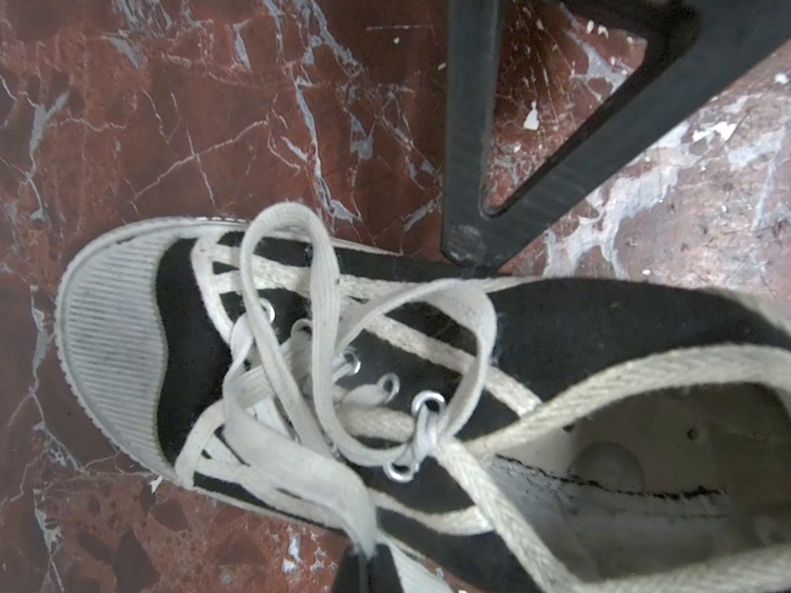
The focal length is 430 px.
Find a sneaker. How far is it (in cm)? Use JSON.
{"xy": [622, 449], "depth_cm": 13.4}
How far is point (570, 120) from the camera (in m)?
0.147
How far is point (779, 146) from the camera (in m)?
0.138
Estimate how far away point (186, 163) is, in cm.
17.2
